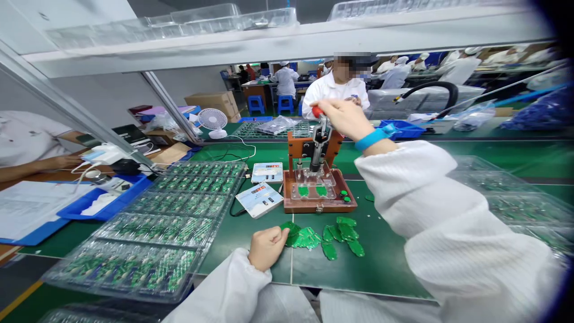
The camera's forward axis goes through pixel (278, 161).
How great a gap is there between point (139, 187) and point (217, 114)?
58.9 cm

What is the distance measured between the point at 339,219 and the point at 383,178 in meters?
0.270

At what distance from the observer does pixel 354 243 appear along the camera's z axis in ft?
1.132

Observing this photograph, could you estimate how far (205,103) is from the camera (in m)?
1.829

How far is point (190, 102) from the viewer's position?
1.840 m

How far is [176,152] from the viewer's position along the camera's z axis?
2.707 feet

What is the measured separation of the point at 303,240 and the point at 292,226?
1.99 inches

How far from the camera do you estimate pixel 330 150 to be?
34.0cm

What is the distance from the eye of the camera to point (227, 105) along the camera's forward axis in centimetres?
198.0

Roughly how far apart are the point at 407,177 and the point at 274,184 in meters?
0.391

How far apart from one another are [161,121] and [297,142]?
911mm

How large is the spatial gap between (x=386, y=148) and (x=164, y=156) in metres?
0.982

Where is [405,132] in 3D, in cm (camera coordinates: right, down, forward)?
(68.2, -20.6, 75.3)

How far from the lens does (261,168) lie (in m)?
0.566

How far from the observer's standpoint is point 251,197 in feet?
1.487

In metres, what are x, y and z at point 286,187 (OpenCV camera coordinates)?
(0.024, 0.108, 0.432)

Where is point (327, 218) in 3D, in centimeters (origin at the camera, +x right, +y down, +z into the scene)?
(14.0, 22.0, 40.3)

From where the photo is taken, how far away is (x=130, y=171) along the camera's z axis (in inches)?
20.19
